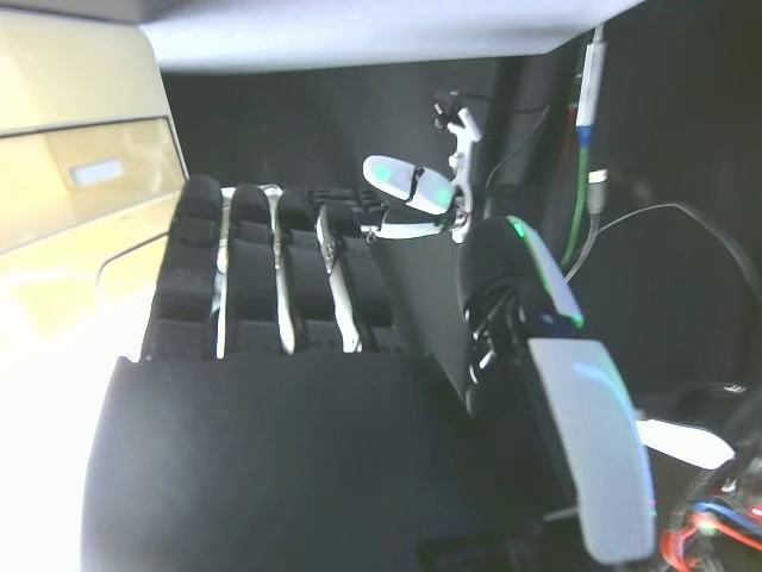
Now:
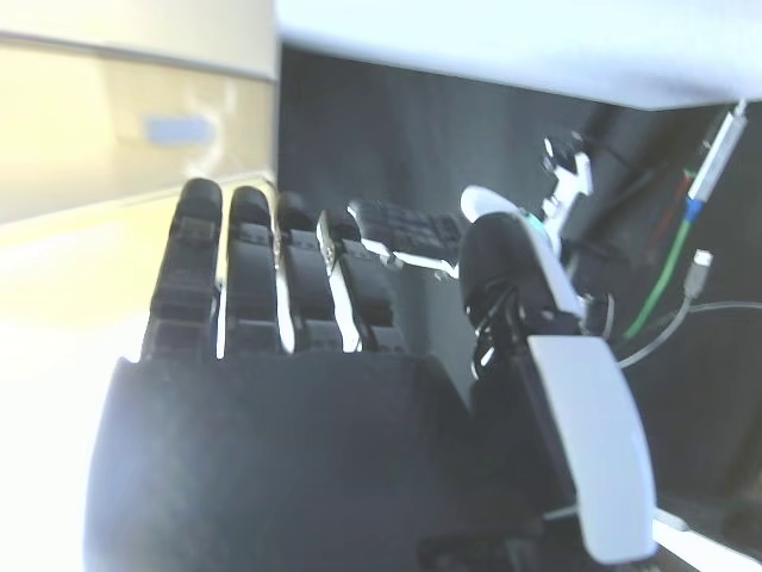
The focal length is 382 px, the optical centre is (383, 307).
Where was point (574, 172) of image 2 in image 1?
[461, 124]
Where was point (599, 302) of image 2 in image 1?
hidden
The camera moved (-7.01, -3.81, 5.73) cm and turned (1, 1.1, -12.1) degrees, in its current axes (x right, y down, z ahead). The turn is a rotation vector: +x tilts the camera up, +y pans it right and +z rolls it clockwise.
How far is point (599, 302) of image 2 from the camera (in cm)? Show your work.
In image 1: hidden, so can't triangulate
Depth ≈ 45.3 cm
